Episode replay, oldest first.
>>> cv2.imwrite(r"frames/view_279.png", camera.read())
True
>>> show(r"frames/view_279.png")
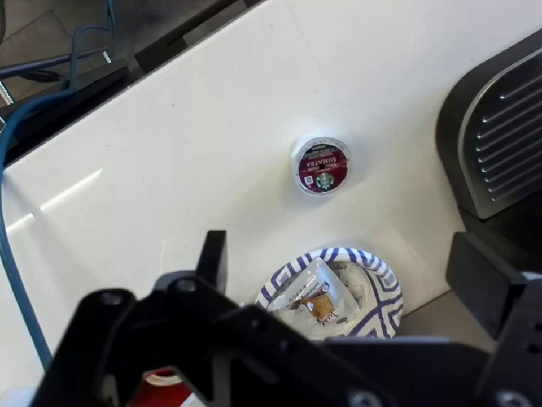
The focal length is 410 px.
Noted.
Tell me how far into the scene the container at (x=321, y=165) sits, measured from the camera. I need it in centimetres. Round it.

33 cm

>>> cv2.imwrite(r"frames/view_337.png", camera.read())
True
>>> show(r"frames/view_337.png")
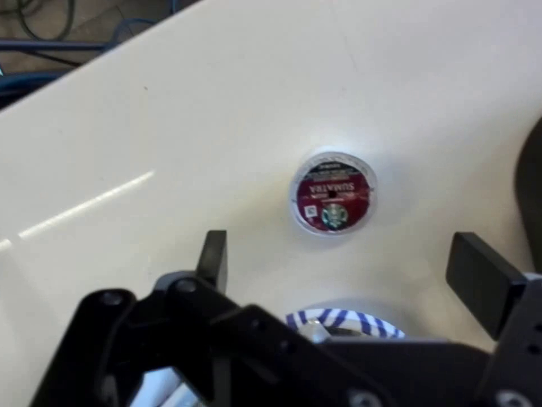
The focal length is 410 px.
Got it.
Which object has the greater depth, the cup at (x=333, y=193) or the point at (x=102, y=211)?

the point at (x=102, y=211)

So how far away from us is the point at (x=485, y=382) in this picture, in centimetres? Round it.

7 cm

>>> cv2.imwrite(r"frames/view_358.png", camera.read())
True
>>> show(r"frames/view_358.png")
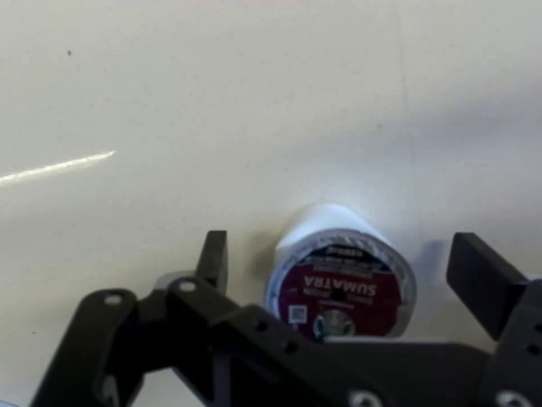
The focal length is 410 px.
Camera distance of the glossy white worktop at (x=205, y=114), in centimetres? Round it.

16 cm

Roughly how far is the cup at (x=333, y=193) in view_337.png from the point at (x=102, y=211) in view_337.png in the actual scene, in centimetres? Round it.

16 cm

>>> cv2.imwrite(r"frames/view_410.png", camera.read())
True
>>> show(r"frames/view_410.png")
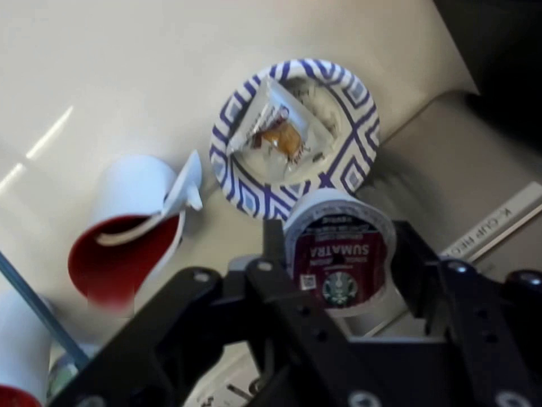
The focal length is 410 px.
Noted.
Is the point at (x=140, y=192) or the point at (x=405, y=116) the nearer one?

the point at (x=140, y=192)

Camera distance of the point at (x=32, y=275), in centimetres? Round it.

40 cm

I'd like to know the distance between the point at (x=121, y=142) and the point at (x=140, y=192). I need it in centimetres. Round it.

6 cm

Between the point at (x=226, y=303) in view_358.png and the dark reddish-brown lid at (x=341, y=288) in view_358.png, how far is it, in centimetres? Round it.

5 cm

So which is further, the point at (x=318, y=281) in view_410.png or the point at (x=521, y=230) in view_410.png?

the point at (x=521, y=230) in view_410.png

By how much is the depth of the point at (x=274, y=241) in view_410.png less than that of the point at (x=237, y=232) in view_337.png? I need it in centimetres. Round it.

14 cm

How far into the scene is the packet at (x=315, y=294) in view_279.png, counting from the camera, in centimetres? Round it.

39 cm

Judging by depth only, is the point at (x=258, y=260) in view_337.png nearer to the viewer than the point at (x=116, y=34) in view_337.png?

yes

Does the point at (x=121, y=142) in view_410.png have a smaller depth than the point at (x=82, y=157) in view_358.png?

no

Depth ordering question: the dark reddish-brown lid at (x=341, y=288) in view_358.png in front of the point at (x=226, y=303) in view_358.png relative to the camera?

no

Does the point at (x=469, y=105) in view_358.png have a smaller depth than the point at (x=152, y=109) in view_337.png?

yes

